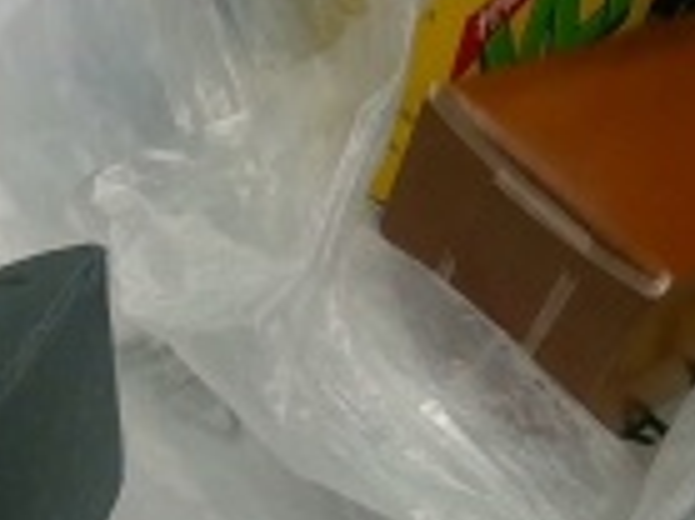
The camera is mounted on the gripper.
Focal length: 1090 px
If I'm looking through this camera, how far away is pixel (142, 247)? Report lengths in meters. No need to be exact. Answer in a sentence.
In this image, the depth of pixel (142, 247) is roughly 0.14 m.

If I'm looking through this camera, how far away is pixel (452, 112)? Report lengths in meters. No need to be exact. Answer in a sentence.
In this image, the depth of pixel (452, 112) is roughly 0.18 m.

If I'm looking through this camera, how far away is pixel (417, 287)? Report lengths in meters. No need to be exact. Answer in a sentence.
In this image, the depth of pixel (417, 287) is roughly 0.18 m.

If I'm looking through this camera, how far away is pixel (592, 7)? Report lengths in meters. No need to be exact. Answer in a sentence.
In this image, the depth of pixel (592, 7) is roughly 0.21 m.

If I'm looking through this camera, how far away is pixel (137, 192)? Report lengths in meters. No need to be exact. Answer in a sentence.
In this image, the depth of pixel (137, 192) is roughly 0.14 m.

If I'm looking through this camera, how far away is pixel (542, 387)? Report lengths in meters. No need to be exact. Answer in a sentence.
In this image, the depth of pixel (542, 387) is roughly 0.17 m.

